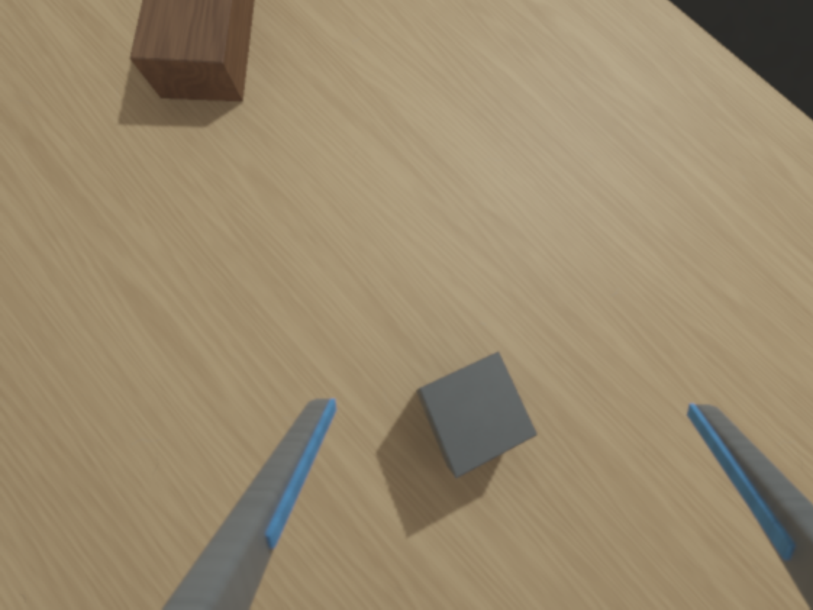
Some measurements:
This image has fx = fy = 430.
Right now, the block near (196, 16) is 27.7 cm from the gripper tips.
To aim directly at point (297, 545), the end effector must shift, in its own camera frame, down.
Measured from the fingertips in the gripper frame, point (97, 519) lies 17.9 cm to the left, 10.0 cm down and 4.0 cm forward.
